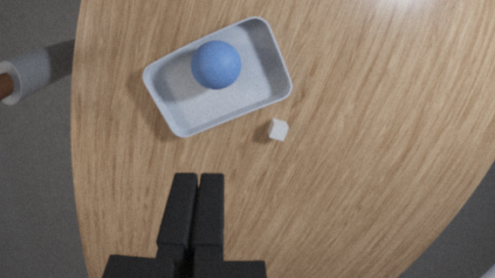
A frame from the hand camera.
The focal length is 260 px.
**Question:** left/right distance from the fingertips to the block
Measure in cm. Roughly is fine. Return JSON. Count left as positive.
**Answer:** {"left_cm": -9}

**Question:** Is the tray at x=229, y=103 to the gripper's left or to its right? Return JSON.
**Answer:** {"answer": "right"}

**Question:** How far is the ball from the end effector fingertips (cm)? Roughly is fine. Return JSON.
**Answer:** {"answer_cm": 23}

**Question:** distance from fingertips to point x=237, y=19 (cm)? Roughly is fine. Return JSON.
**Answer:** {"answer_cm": 31}

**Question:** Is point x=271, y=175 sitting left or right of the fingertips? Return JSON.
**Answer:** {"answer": "right"}

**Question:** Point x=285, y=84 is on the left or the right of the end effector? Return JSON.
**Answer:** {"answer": "right"}

